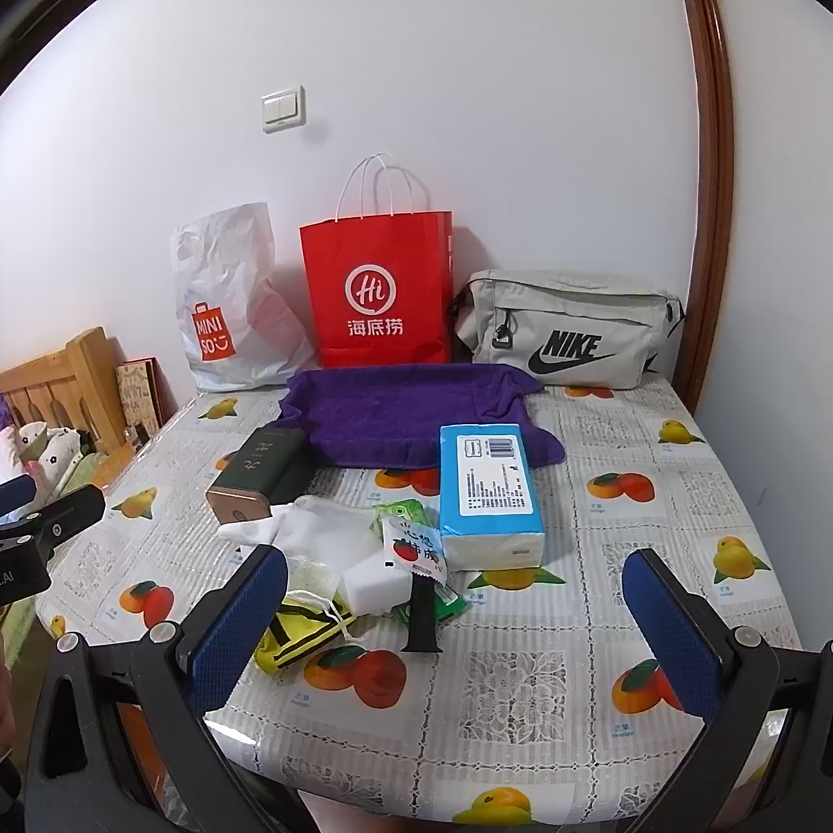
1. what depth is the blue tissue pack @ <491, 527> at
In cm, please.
32.3 centimetres
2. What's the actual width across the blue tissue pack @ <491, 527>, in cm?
8.6 centimetres
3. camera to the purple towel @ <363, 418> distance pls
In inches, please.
22.0 inches
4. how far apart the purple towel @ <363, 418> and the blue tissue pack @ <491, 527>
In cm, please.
30.5 centimetres
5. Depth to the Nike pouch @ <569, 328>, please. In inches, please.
23.0 inches
